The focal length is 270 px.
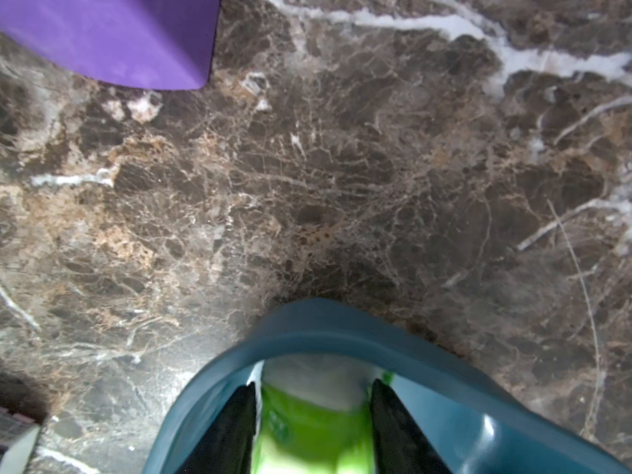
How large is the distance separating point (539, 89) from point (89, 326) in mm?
251

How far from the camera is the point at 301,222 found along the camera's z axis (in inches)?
5.25

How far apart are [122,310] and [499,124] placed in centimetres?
20.9

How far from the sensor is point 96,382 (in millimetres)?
144

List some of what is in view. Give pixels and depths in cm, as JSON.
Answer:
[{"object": "lime-green packet", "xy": [312, 426], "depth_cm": 7.7}]

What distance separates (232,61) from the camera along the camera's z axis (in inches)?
4.89

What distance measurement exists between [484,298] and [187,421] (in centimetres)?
14.2

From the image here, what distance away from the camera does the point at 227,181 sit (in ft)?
0.430

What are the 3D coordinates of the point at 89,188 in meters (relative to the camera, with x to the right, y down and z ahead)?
(-0.114, -0.023, 0.131)

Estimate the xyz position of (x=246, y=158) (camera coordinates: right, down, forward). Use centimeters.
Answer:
(-3.4, -3.5, 13.0)

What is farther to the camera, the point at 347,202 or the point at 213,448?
the point at 347,202

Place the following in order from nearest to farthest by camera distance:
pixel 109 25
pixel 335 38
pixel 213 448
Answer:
1. pixel 213 448
2. pixel 109 25
3. pixel 335 38

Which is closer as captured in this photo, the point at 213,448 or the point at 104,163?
the point at 213,448

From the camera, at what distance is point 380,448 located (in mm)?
80

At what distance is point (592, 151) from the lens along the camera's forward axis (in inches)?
5.09

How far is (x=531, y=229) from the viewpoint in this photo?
5.26 inches

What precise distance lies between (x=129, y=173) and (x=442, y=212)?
0.156m

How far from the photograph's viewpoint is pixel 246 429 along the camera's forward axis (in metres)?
0.079
